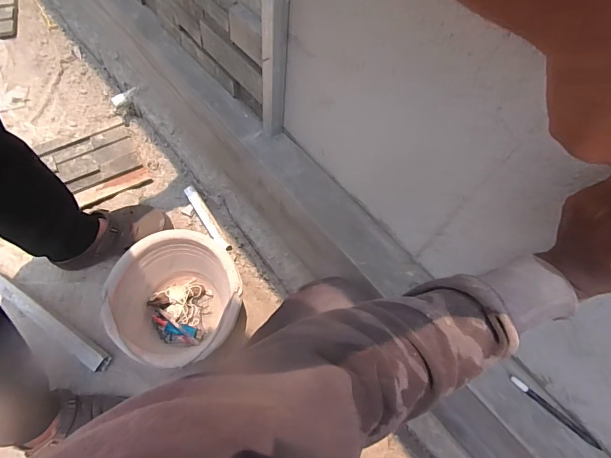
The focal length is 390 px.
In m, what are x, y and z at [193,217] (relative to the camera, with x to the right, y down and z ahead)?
(-0.279, -0.027, 0.959)

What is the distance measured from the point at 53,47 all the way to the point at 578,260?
4.810ft

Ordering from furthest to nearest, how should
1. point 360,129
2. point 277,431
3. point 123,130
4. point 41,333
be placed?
point 123,130
point 41,333
point 360,129
point 277,431

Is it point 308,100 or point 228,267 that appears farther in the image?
point 228,267

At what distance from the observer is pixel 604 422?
53.7 cm

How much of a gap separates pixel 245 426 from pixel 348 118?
0.496 meters

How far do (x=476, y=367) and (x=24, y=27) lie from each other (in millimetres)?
1570

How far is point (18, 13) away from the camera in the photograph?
1232 millimetres

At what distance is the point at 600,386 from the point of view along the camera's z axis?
1.675ft

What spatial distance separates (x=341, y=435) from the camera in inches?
10.76

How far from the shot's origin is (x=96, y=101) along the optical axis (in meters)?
1.114

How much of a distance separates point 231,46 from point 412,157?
0.397m

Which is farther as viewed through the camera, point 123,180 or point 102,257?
point 123,180

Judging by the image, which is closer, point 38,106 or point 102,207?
point 102,207

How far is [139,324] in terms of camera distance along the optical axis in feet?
2.572

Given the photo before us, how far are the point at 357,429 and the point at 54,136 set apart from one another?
111.5 centimetres

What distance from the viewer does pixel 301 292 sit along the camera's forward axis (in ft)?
2.037

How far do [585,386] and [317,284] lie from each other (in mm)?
370

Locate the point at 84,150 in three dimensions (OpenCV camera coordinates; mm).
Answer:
(-587, -207, 1007)

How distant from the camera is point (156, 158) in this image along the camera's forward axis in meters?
1.026

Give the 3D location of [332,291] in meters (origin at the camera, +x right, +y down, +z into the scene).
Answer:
(0.039, 0.094, 0.596)

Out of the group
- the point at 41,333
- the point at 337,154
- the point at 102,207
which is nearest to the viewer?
the point at 337,154

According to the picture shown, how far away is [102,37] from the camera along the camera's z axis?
109.4cm
